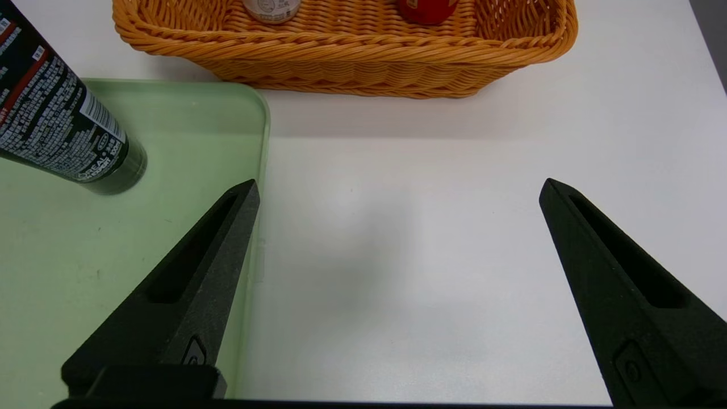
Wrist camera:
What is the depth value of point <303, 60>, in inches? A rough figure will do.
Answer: Around 9 in
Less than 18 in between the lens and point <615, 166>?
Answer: Yes
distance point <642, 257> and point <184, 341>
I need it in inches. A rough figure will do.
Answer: Around 4 in
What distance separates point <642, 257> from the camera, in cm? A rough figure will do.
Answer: Around 8 cm
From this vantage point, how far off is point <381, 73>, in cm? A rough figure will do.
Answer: Around 27 cm
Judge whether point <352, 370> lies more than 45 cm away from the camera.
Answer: No
